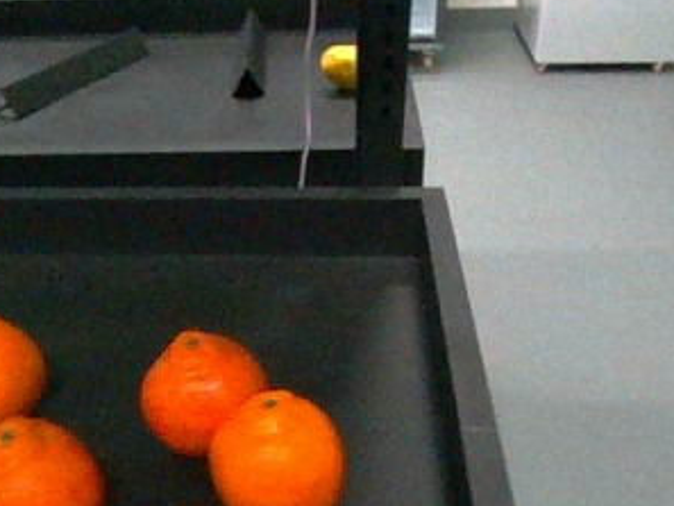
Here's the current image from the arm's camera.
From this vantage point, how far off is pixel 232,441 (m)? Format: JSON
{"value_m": 0.594}
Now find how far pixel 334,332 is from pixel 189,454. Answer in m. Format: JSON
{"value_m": 0.226}
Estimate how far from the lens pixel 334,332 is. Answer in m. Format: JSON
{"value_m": 0.850}
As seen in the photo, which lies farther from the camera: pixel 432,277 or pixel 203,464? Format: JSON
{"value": "pixel 432,277"}
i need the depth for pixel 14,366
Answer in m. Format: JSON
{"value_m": 0.697}
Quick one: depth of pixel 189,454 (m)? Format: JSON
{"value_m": 0.668}
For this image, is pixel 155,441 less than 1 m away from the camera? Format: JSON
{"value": true}
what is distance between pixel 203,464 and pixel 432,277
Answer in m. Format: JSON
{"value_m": 0.285}
